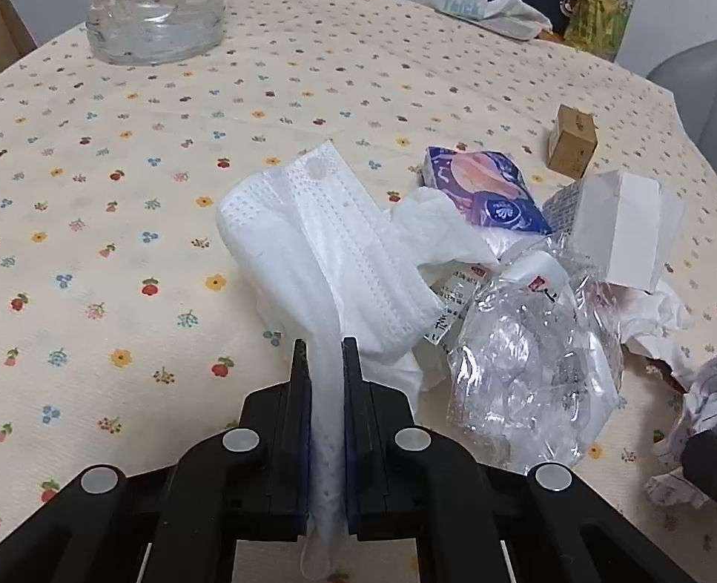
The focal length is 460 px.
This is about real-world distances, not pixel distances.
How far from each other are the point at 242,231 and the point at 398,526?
8.0 centimetres

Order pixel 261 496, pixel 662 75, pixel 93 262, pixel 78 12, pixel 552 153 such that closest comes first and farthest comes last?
pixel 261 496, pixel 93 262, pixel 552 153, pixel 662 75, pixel 78 12

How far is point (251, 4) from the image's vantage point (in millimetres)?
422

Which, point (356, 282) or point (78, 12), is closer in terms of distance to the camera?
point (356, 282)

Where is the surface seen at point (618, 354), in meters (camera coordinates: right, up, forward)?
(0.093, -0.025, 0.144)

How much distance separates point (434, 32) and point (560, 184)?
274 millimetres

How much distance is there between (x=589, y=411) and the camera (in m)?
0.137

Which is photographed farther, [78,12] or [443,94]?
[78,12]

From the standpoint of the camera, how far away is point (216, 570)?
0.172ft

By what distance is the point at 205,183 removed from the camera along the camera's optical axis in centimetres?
21.0

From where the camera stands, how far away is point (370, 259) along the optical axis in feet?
0.470

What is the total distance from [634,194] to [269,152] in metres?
0.183

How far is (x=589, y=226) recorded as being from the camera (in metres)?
0.174

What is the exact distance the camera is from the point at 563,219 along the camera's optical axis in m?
0.192

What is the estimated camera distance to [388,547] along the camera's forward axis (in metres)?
0.122

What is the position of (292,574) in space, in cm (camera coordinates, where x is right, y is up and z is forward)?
(-1.7, -8.1, 11.1)

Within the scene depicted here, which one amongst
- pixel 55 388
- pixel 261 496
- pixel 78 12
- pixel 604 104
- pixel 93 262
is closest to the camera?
pixel 261 496

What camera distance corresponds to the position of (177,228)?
18.7 cm

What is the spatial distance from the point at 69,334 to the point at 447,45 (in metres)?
0.427

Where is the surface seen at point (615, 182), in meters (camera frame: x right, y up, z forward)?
(0.108, 0.042, 0.165)

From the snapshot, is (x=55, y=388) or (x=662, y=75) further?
(x=662, y=75)

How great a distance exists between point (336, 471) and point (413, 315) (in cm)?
5.9
